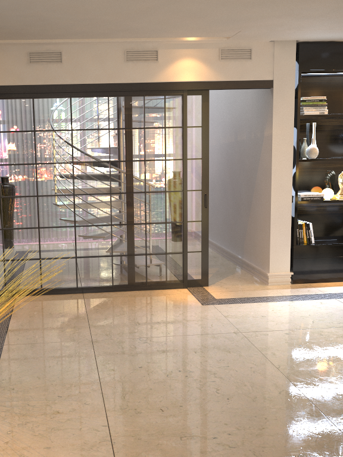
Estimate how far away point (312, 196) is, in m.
5.901
